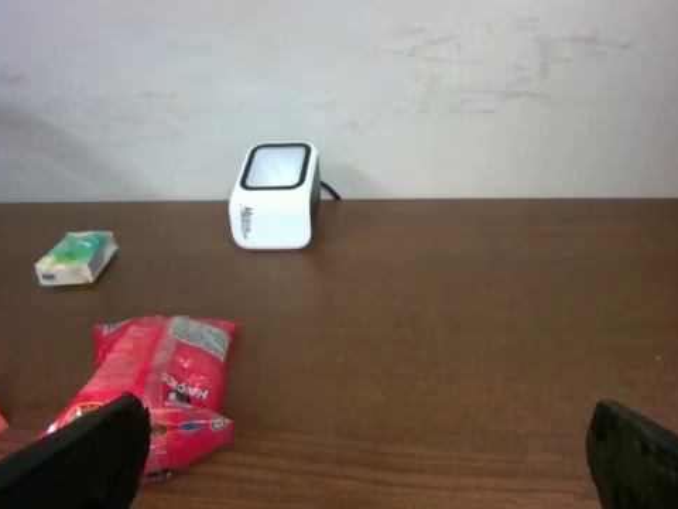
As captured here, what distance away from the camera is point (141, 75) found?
1.966 feet

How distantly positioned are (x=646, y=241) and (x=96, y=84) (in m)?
0.69

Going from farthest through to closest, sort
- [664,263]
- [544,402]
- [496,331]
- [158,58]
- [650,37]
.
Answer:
[158,58]
[650,37]
[664,263]
[496,331]
[544,402]

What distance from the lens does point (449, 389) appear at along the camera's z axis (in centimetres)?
31.8

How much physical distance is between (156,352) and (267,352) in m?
0.09

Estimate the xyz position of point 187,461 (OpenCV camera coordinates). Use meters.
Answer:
(-0.091, 0.124, 0.280)

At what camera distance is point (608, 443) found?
8.4 centimetres

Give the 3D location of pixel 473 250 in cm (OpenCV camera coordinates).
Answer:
(14.5, -0.4, 48.4)

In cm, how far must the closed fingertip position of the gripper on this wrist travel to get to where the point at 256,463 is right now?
21.7

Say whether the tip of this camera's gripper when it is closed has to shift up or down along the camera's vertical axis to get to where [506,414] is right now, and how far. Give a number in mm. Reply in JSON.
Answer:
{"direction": "down", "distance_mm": 71}

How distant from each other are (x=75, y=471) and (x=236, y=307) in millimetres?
358

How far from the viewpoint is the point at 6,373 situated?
0.38 metres

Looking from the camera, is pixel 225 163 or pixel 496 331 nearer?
pixel 496 331

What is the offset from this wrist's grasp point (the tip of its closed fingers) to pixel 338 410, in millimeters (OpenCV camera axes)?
(-5, 71, 217)

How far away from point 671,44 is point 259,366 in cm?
55.6

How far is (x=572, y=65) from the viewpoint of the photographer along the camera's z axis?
1.687ft

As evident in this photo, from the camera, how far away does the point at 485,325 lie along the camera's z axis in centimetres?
37.4

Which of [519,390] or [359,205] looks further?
[359,205]

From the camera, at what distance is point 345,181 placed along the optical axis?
0.63m

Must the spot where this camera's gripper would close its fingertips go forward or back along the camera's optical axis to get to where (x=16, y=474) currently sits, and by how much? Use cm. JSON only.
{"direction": "back", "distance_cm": 3.0}

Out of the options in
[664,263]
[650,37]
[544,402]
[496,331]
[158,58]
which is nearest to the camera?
[544,402]

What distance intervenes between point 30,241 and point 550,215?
0.65 metres

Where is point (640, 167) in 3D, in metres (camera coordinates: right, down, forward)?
(0.385, -0.111, 0.558)

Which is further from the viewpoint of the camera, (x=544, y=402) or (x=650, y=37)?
(x=650, y=37)

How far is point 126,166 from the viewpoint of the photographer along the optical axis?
2.188ft

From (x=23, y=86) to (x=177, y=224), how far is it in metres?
0.28

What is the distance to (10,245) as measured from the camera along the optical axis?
0.59 meters
